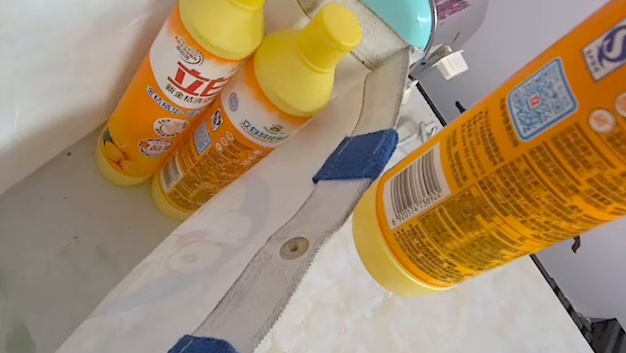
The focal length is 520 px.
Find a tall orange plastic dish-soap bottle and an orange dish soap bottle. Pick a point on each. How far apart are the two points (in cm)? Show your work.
Tall orange plastic dish-soap bottle: at (207, 38), depth ~ 29.8 cm
Orange dish soap bottle: at (279, 89), depth ~ 30.6 cm
Difference in the image plane ~ 5.0 cm
Depth difference = 30.6 - 29.8 = 0.8 cm
Straight-line distance = sqrt(difference in the image plane**2 + depth difference**2) = sqrt(5.0**2 + 0.8**2) = 5.1 cm
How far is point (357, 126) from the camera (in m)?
0.32
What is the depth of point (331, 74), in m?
0.31
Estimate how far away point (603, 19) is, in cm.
13.5
